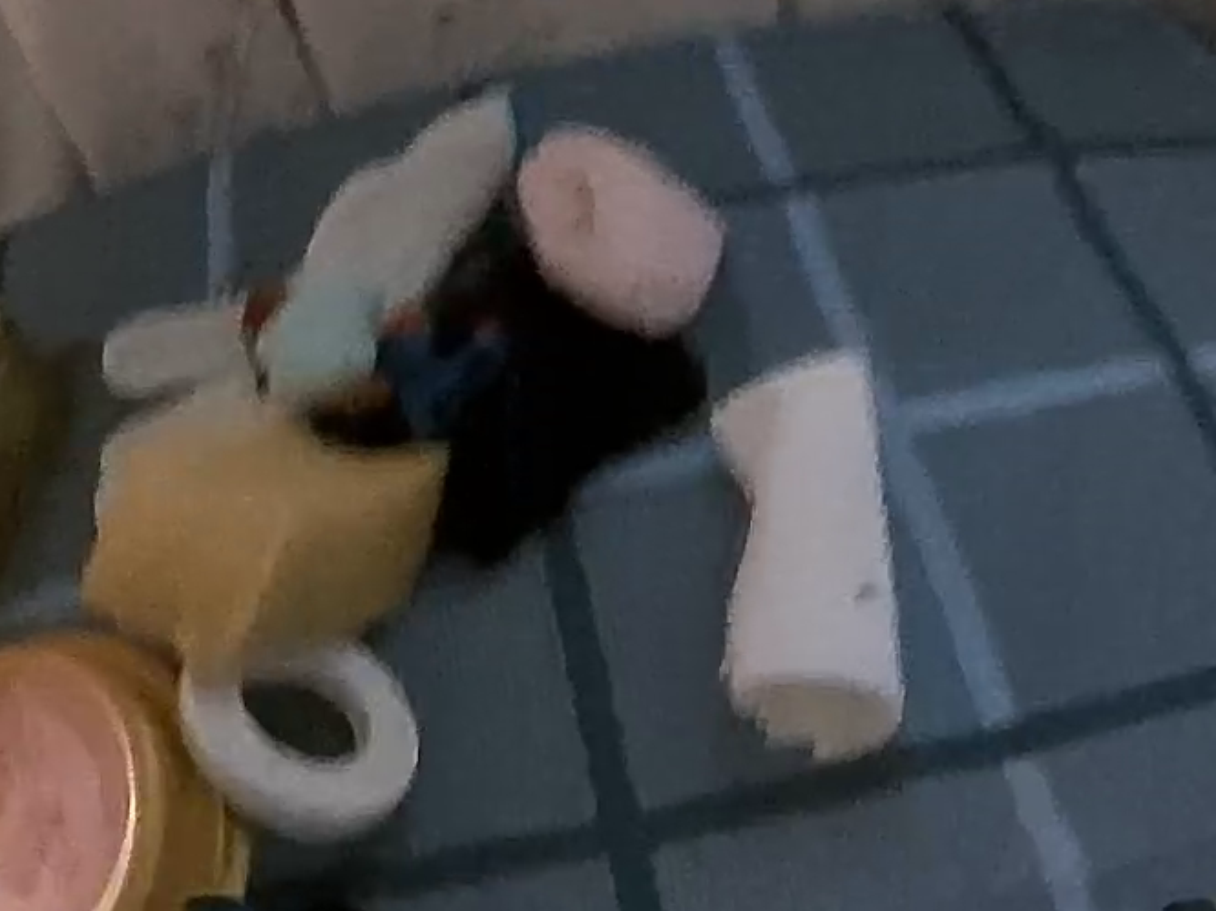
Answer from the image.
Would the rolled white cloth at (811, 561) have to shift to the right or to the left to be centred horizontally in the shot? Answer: Left.
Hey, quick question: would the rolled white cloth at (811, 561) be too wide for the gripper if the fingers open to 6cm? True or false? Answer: False.
